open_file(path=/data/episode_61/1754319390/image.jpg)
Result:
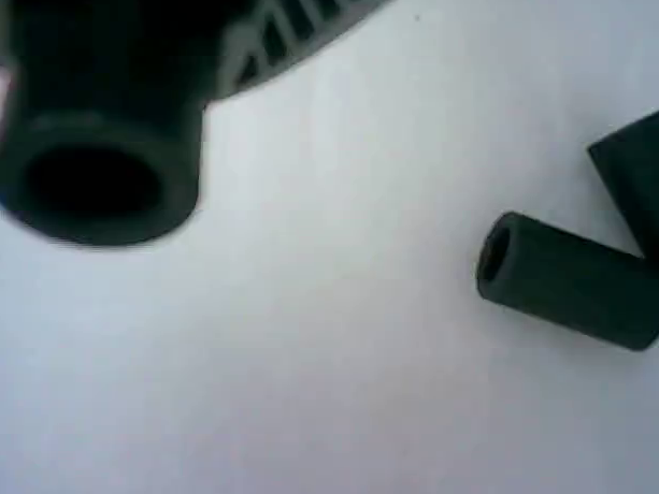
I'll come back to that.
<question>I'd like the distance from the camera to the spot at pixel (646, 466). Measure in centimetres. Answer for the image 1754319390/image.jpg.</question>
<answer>22.4 centimetres.</answer>
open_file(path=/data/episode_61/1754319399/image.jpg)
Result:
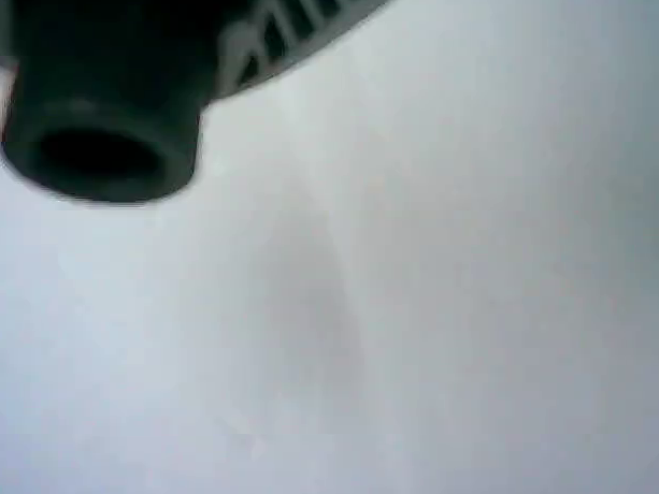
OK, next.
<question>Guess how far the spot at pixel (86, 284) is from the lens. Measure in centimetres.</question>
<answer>22.7 centimetres.</answer>
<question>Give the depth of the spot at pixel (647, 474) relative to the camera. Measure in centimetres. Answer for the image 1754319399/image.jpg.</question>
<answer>22.1 centimetres.</answer>
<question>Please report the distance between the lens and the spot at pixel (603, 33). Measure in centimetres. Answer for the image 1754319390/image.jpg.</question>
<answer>20.1 centimetres.</answer>
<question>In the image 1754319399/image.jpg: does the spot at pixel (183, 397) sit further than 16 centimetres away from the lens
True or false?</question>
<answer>True.</answer>
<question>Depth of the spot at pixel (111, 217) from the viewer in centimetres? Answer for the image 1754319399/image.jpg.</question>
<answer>22.5 centimetres.</answer>
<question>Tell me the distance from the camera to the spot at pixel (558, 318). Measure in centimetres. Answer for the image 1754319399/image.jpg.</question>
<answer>22.0 centimetres.</answer>
